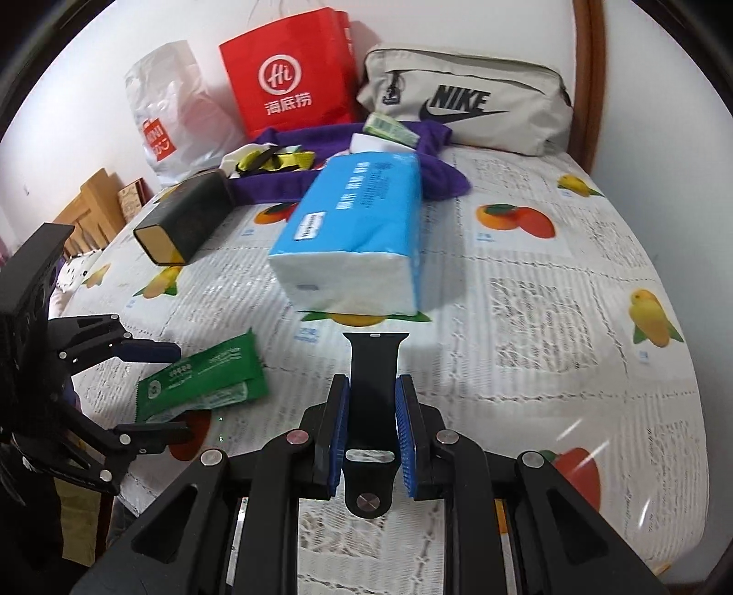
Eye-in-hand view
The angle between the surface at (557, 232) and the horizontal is 0°.
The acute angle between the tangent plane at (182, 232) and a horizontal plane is 90°.
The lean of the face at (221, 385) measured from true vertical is 85°.
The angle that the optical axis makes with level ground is 48°.
